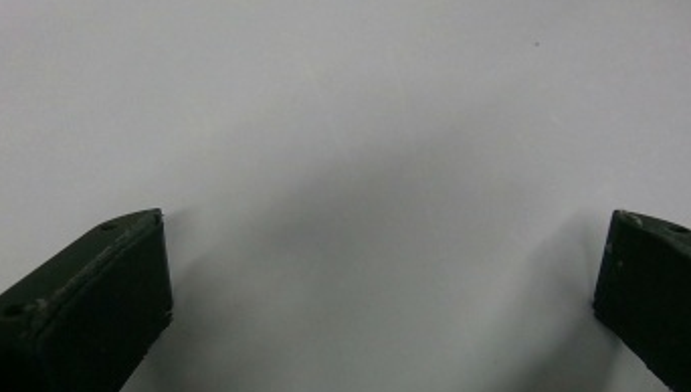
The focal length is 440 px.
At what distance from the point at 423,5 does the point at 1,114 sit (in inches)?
5.03

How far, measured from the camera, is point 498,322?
0.320 feet

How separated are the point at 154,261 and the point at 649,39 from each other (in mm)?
152

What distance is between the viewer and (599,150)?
11.7cm

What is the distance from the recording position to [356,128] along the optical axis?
0.119 m

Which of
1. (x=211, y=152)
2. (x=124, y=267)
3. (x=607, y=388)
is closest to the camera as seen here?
(x=124, y=267)

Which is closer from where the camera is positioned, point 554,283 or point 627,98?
point 554,283

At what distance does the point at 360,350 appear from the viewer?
0.095m

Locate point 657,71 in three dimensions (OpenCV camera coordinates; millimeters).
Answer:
(92, -37, 128)

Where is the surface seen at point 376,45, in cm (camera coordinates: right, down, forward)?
(0.9, -4.5, 13.1)

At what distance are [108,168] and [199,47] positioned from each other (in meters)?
0.045

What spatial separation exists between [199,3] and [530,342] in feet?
0.442

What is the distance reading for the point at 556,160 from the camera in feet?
0.378

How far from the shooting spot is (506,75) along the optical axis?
127 mm

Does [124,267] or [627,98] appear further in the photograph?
[627,98]

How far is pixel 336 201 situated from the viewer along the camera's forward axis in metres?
0.109

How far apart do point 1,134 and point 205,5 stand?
69 millimetres

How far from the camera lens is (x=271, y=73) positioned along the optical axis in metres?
0.126

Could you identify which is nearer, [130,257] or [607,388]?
[130,257]

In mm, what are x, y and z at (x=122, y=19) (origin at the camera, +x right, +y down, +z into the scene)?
(-70, -55, 135)

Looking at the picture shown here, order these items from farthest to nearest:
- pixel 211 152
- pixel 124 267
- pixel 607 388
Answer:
1. pixel 211 152
2. pixel 607 388
3. pixel 124 267

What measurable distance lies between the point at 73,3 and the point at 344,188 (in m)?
0.109

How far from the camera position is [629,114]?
0.400ft
